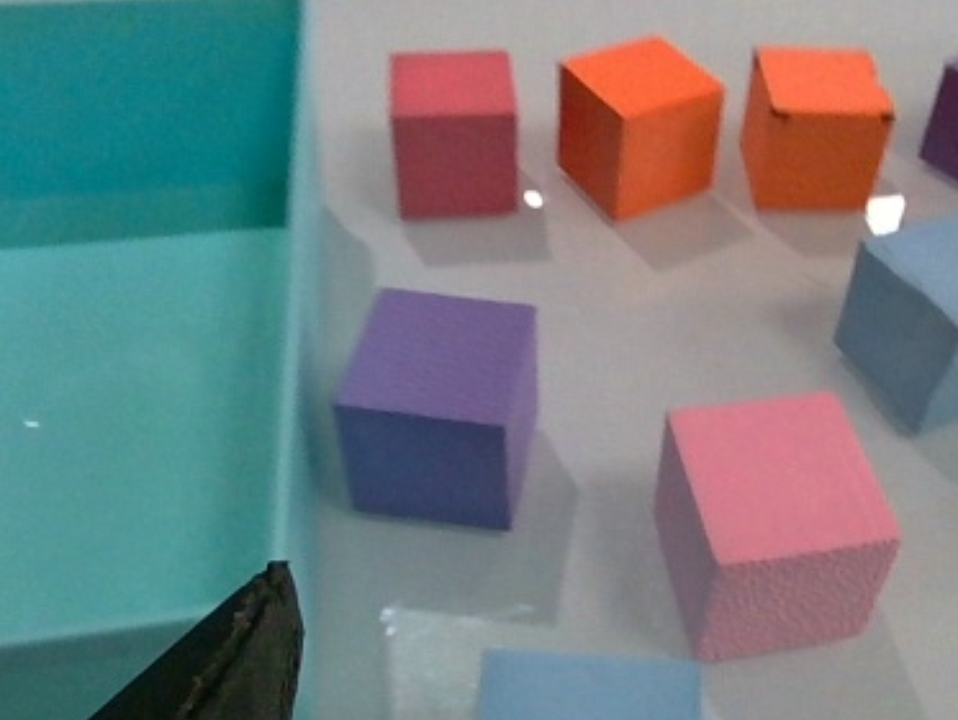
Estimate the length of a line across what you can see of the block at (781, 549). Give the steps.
Physical span ≈ 8.1 cm
Edges: (757, 403), (797, 647)
Span in the image = sqrt((797 - 757)^2 + (647 - 403)^2) = 247 px
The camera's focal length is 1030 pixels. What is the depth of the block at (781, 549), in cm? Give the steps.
Distance = focal length * physical span / span in the image = 1030 * 8.1 / 247 = 33.8 cm
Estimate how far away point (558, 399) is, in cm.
42.5
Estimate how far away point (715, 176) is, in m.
0.546
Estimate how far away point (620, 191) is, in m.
0.496
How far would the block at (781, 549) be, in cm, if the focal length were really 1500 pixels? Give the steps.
Distance = focal length * physical span / span in the image = 1500 * 8.1 / 247 = 49.2 cm
